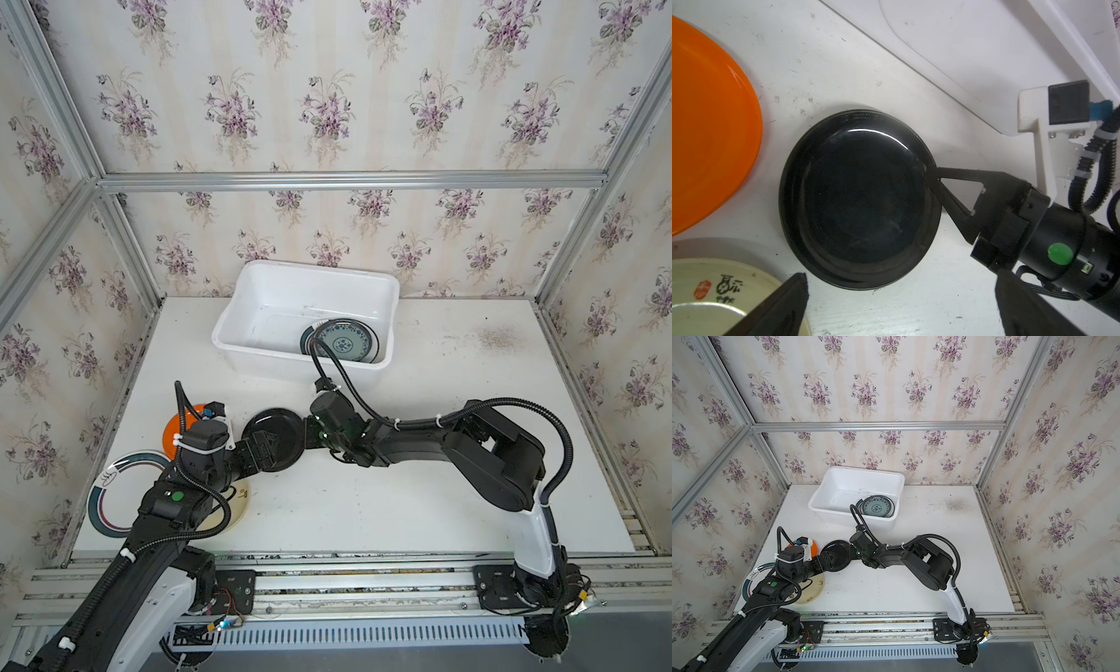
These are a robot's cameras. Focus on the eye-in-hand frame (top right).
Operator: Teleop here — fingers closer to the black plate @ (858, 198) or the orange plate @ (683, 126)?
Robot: black plate
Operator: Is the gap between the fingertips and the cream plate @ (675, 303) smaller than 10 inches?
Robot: Yep
